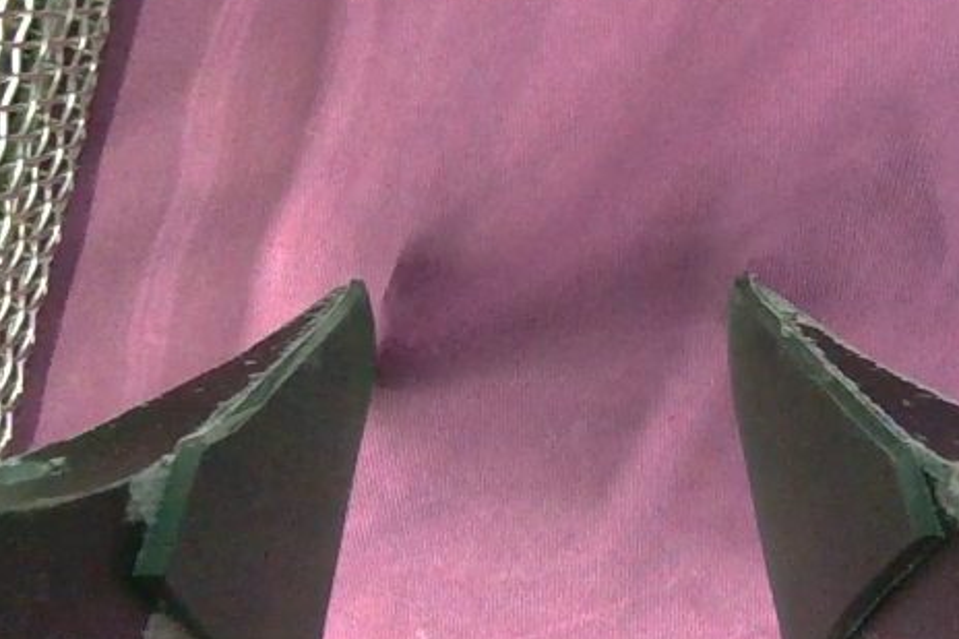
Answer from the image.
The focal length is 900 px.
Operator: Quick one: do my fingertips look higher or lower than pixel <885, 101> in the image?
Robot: Lower
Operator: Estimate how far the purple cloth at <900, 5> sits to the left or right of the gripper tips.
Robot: Right 5.6cm
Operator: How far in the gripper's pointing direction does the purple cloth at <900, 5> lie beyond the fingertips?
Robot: Approximately 3.4cm
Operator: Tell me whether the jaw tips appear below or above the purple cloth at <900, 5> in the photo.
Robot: Below
